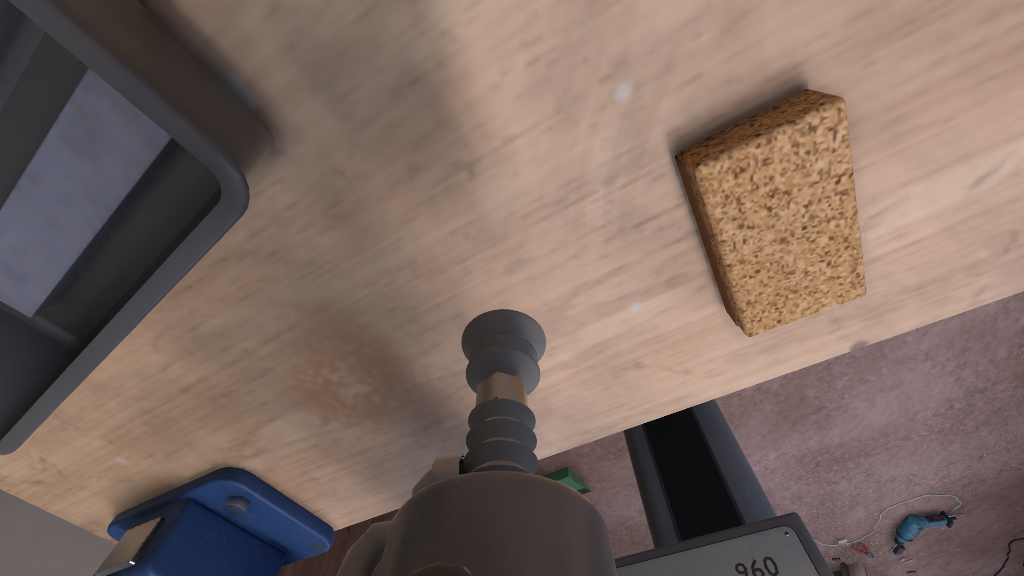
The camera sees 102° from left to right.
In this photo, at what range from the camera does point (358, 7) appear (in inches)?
6.93

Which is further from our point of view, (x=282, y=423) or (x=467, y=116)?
(x=282, y=423)

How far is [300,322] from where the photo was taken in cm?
26.5

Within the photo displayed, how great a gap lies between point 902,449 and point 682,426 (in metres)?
1.575

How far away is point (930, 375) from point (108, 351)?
213.2 centimetres

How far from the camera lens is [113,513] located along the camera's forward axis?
384mm

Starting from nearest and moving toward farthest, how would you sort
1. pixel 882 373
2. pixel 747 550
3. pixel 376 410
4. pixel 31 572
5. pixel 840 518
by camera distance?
pixel 376 410
pixel 747 550
pixel 31 572
pixel 882 373
pixel 840 518

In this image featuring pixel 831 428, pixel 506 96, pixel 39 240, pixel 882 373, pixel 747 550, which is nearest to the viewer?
pixel 506 96

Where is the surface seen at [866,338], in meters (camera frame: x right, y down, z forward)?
(0.229, 0.033, 0.271)

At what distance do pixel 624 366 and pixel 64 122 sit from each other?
0.317 meters

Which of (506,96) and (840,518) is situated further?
(840,518)

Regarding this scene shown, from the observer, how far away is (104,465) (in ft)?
1.133

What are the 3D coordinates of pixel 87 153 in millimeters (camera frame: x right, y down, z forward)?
(-193, -61, 191)

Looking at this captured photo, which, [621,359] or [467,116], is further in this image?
[621,359]

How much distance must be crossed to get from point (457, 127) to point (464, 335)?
0.122m

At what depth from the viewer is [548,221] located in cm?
22.8

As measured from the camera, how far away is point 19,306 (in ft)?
0.778

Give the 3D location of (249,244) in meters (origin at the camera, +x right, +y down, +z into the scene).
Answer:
(-0.148, -0.024, 0.236)

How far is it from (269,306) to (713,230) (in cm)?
25.6

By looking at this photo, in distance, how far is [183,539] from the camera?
32.5 cm

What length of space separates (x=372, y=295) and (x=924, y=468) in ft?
8.206

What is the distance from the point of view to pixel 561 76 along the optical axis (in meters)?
0.190

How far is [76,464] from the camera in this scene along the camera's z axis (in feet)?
1.131
